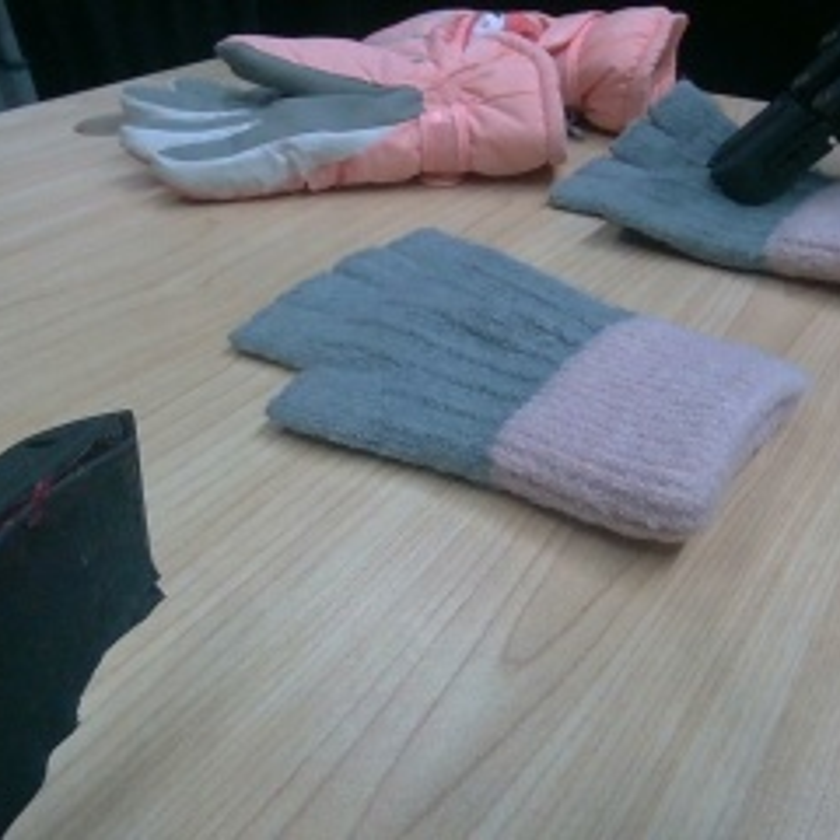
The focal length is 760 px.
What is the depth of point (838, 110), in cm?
27.5
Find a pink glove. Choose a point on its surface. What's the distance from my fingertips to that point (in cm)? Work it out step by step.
Where the fingertips would meet: at (502, 471), depth ≈ 11.4 cm
Pink glove: at (439, 110), depth ≈ 33.8 cm
Forward = object depth - fingertip depth = 33.8 - 11.4 = 22.4 cm
Right of the fingertips ≈ -0.9 cm
Down from the fingertips ≈ -14.6 cm
Straight-line distance = √(forward² + right² + down²) = √(22.4² + (-0.9)² + (-14.6)²) = 26.8 cm
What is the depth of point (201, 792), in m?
0.13
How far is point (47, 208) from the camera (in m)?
0.35
